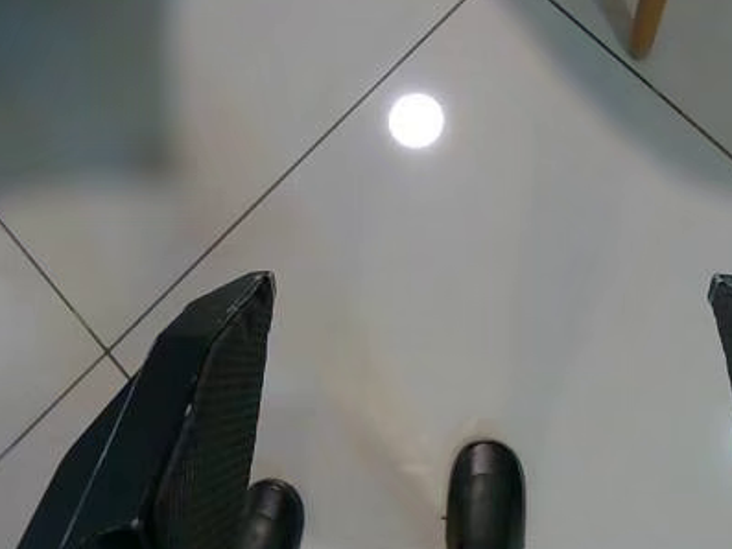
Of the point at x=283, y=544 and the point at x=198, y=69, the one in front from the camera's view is the point at x=283, y=544.
